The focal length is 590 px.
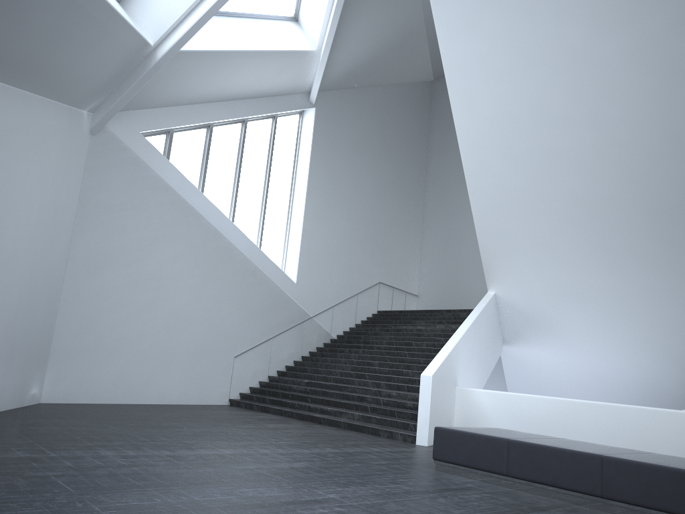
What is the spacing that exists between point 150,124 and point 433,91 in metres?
16.7

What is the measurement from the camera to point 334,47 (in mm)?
17049

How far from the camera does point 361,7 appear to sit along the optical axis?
15609mm

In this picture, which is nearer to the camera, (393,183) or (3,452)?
(3,452)

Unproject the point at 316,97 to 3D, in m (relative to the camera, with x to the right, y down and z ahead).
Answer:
(-0.84, -5.07, 18.84)

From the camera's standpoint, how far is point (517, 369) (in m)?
18.3

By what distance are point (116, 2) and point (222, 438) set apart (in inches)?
303

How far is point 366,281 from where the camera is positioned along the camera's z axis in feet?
72.2

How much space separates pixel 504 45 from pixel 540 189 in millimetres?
3252

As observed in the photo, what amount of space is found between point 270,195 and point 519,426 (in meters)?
10.5

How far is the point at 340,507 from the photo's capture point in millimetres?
5236

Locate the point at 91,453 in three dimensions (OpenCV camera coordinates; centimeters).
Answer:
(-282, 221, 668)

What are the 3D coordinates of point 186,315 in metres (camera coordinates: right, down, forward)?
(-3.86, 1.45, 14.71)

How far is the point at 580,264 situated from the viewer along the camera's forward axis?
13.3 meters

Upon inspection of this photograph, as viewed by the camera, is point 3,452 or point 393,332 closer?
point 3,452

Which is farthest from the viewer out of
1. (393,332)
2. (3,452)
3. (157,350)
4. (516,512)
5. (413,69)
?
(413,69)

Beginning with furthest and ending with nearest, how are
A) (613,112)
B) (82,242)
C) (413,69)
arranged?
(413,69)
(82,242)
(613,112)

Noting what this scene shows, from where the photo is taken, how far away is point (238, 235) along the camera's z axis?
642 inches

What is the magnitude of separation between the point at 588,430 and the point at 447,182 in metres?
16.5

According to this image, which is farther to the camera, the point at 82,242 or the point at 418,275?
the point at 418,275

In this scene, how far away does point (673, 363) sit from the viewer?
1329 centimetres

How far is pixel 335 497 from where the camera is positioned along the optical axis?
5625 mm

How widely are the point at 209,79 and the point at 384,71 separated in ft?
30.4
